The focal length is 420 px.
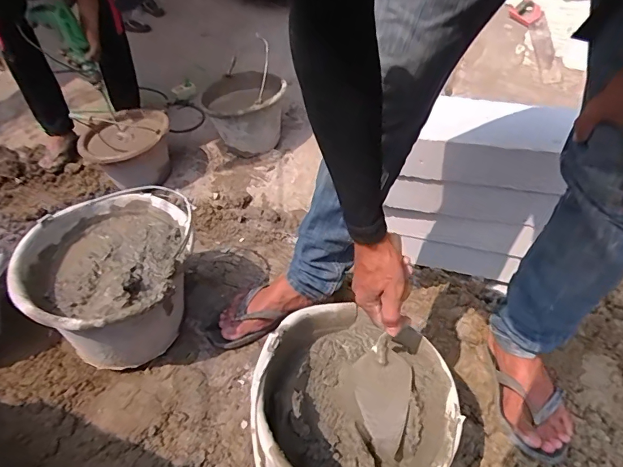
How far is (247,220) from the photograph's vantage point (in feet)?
3.84

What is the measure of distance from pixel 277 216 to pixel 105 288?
1.969 feet

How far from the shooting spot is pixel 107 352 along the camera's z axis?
2.202 feet

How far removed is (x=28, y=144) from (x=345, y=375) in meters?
1.46

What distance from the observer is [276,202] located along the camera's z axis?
4.129 feet

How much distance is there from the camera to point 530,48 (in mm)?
1537

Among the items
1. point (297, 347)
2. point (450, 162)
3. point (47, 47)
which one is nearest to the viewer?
point (297, 347)

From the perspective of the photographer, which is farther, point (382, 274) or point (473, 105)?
point (473, 105)

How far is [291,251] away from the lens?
1059 millimetres

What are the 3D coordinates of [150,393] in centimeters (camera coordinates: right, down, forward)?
(-26.2, 25.9, 69.8)

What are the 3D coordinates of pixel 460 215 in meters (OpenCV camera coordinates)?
(0.335, -0.040, 0.954)

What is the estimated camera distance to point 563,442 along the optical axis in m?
0.66

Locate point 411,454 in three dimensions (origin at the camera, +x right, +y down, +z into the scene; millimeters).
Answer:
(130, 289, 567)

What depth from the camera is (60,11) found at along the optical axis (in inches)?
42.40

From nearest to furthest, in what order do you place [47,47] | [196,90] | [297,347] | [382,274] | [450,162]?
[382,274] < [297,347] < [450,162] < [47,47] < [196,90]

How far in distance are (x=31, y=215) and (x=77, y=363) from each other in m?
0.46

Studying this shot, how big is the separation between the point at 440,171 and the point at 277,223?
48.2 centimetres

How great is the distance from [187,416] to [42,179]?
0.99 meters

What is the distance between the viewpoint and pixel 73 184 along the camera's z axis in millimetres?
1305

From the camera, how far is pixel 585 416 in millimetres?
736

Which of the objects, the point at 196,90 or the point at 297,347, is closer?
the point at 297,347

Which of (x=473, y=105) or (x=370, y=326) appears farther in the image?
(x=473, y=105)

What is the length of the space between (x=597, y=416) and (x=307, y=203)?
2.717ft
